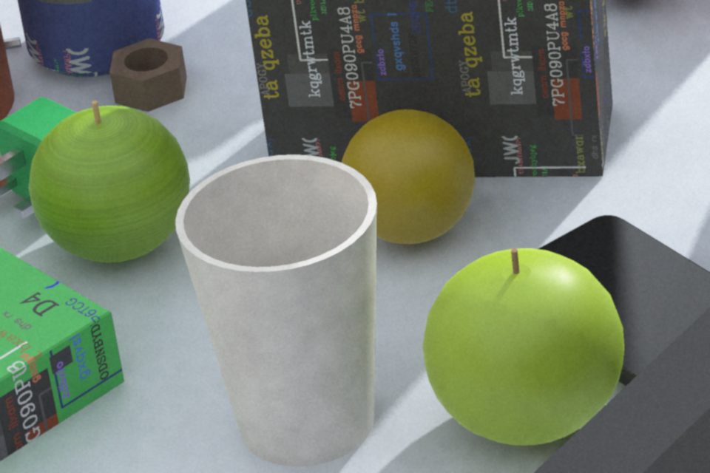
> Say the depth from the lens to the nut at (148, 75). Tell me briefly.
143 cm from the camera.
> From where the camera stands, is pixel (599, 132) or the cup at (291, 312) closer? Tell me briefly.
The cup at (291, 312), I think.
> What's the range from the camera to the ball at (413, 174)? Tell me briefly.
Roughly 129 cm from the viewpoint.
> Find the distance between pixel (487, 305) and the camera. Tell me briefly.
Roughly 118 cm from the viewpoint.
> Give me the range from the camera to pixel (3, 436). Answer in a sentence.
It's about 124 cm away.
